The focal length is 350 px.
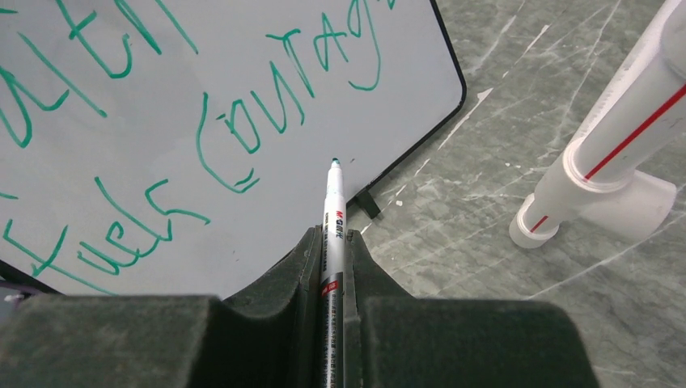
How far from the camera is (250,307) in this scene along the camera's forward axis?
0.228 ft

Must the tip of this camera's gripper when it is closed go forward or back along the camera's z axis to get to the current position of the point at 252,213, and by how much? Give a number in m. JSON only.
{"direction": "forward", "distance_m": 0.169}

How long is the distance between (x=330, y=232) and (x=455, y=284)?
0.24 metres

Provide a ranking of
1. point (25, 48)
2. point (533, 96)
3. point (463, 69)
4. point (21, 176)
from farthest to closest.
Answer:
point (463, 69) > point (533, 96) > point (21, 176) > point (25, 48)

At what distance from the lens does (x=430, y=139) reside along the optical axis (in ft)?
1.32

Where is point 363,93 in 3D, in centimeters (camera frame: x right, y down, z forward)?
(1.4, -9.7, 34.4)

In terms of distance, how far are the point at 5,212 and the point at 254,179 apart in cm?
17.5

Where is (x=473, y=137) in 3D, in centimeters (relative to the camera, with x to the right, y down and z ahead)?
(13.9, -6.2, 39.3)

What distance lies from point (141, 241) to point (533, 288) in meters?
0.35

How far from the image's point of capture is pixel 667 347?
0.946ft

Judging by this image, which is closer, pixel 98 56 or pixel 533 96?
pixel 98 56

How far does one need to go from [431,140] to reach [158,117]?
27.6 cm

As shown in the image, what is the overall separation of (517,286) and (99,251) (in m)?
0.37

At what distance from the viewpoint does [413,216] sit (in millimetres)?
375

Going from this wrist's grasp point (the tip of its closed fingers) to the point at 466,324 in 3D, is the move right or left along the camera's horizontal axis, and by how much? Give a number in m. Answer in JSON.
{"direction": "right", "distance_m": 0.017}

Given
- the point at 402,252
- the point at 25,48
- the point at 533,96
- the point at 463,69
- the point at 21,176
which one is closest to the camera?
the point at 25,48

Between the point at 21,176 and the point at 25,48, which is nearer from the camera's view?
the point at 25,48

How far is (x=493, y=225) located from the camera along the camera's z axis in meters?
0.35

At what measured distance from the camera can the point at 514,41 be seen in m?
0.42

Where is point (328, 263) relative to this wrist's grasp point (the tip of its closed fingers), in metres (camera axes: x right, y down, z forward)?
(-0.001, 0.006, -0.029)

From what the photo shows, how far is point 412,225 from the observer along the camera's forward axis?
0.37m

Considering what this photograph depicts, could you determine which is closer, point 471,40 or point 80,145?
point 80,145

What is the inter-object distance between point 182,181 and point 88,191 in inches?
2.64

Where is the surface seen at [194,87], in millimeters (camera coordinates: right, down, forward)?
(-124, -84, 280)

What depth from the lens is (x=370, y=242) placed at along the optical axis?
0.38 metres

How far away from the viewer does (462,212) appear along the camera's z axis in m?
0.36

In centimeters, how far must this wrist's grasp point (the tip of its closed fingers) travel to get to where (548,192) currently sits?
14.7
